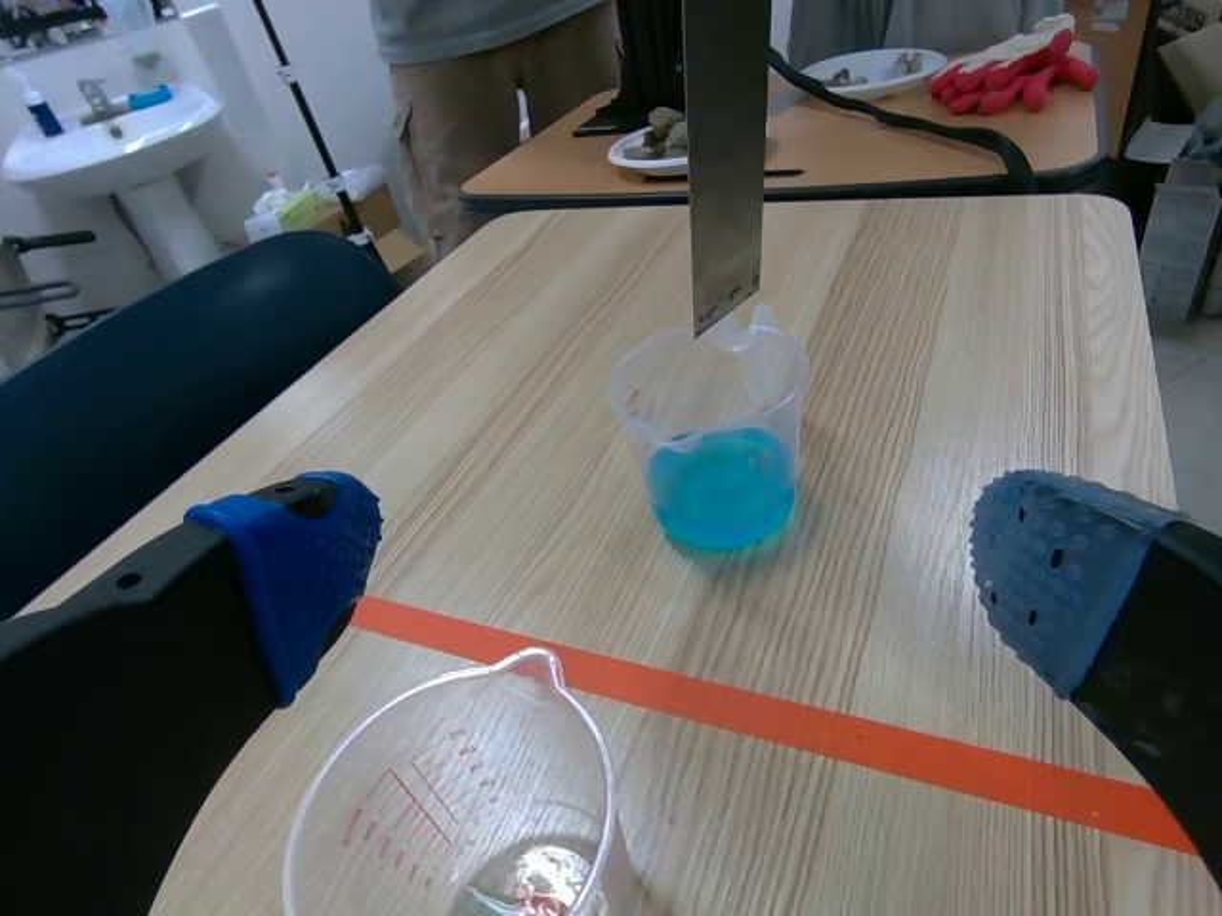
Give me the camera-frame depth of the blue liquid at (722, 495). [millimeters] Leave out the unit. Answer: 351
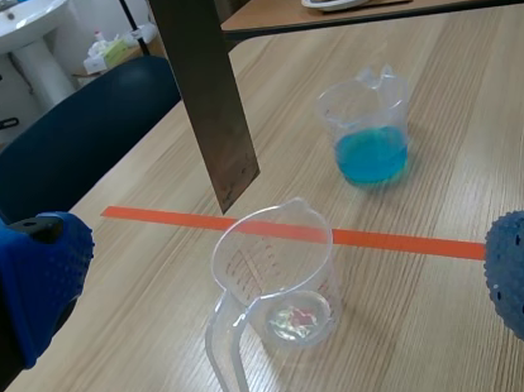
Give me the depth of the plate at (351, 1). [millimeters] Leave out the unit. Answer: 923
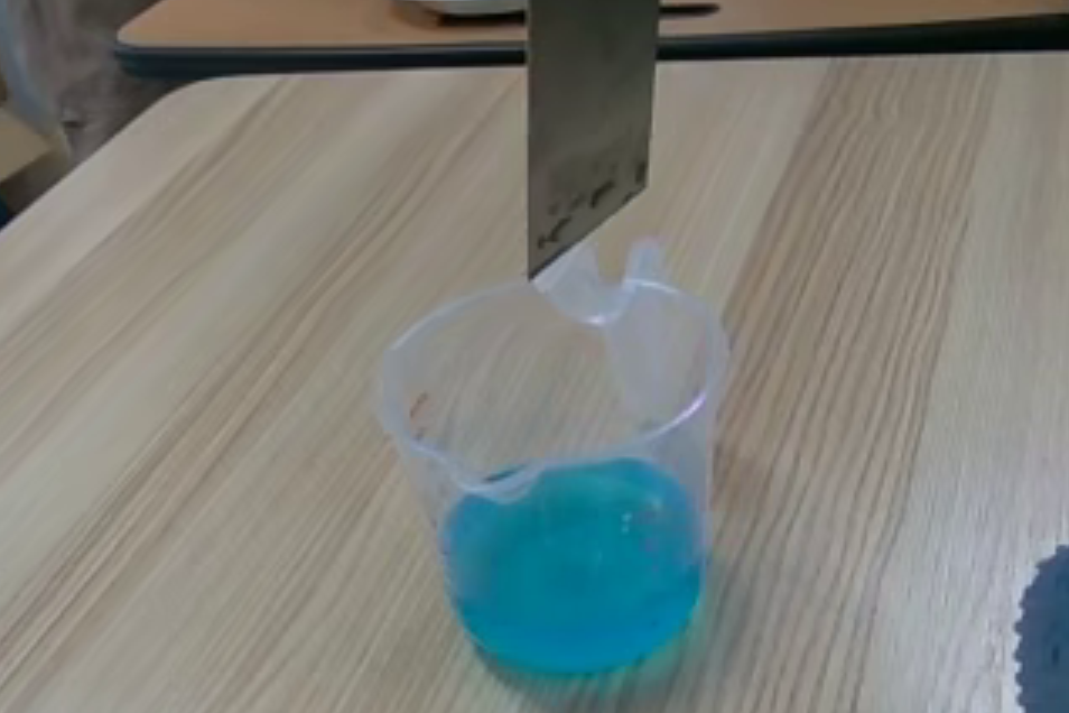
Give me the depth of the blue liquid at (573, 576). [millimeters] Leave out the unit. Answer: 349
